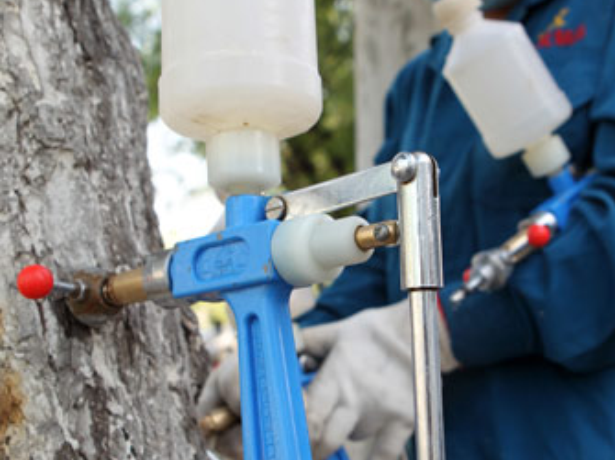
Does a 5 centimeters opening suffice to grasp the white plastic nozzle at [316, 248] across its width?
yes
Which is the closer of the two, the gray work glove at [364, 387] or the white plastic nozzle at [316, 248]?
the white plastic nozzle
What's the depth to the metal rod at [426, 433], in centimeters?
67.0 centimeters
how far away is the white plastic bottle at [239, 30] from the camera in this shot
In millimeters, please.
732 millimeters
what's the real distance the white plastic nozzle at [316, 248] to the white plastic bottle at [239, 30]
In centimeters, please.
11.7 centimeters
